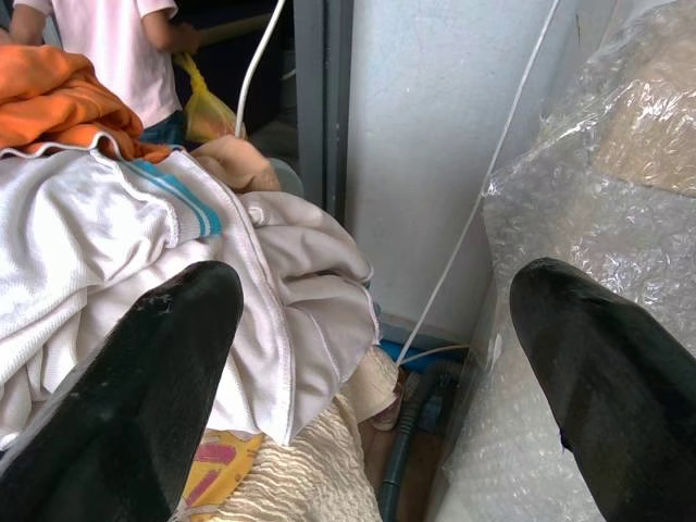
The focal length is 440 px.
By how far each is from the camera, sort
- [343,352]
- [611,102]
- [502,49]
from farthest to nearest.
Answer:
[502,49]
[343,352]
[611,102]

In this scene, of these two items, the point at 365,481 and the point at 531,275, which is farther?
the point at 365,481

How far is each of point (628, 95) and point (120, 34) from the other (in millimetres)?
1100

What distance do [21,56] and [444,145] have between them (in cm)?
61.5

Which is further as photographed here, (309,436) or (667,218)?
(309,436)

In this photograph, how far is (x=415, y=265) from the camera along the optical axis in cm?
88.9

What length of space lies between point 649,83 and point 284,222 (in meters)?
0.213

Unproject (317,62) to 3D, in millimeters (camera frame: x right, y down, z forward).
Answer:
(-57, -318, 687)

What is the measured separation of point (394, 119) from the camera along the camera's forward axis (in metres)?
0.752

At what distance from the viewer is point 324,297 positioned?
316mm

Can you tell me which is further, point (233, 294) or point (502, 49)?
point (502, 49)

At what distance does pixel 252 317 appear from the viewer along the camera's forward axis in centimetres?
24.2

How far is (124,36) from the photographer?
0.959m

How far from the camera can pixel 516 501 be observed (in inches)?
11.39

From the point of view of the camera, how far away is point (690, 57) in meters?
0.163

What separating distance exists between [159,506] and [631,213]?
0.199 meters

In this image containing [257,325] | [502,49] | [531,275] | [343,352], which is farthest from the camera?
[502,49]

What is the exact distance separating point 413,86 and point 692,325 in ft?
2.015

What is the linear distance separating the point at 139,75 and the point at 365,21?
627mm

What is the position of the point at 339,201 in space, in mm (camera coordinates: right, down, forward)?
(-25, -117, 842)

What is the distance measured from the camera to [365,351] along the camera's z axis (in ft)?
1.091

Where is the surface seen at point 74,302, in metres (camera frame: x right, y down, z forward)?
(-0.125, 0.018, 0.193)

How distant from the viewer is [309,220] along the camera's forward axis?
1.037 feet
